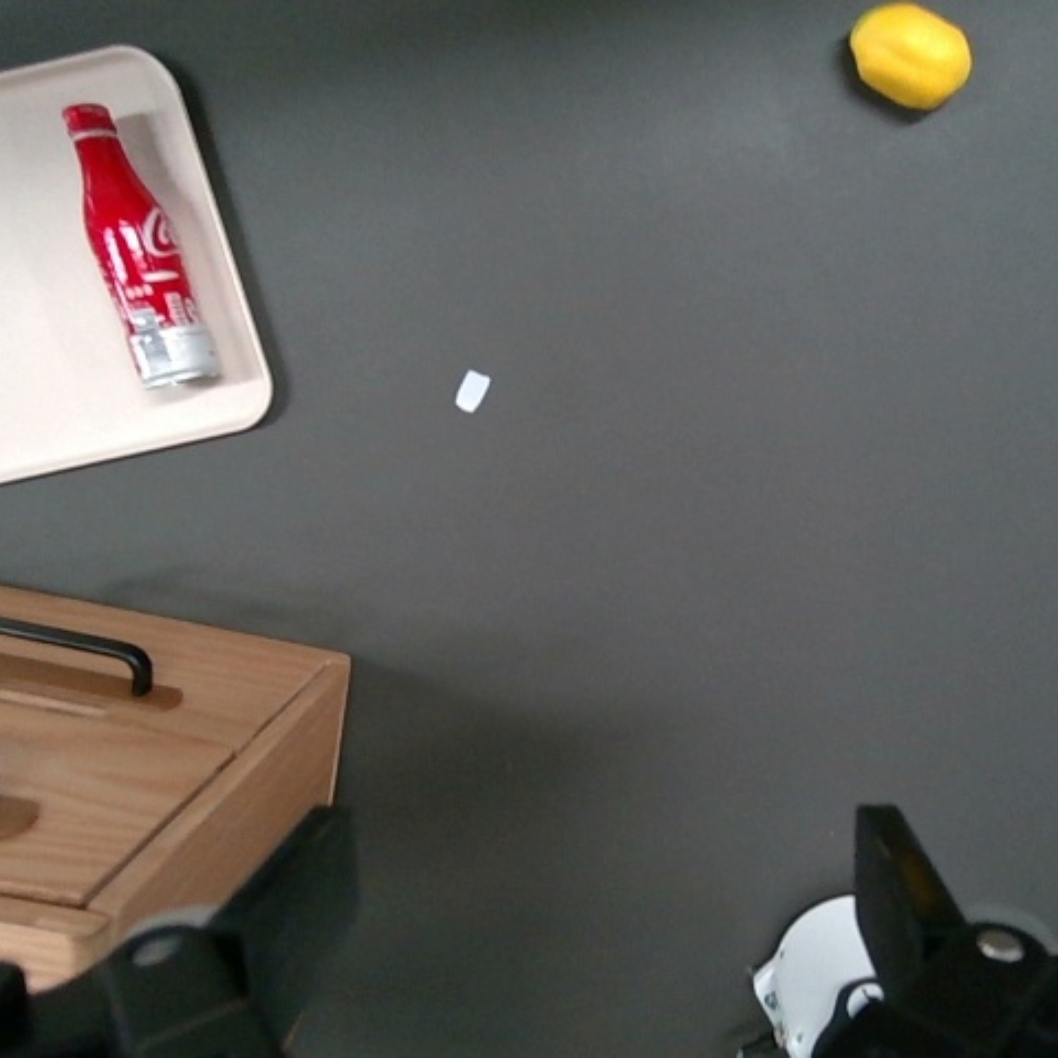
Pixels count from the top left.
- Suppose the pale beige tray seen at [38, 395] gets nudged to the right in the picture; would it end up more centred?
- yes
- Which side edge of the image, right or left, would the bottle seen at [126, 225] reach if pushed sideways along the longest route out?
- right
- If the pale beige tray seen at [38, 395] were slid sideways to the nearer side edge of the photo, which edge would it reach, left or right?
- left
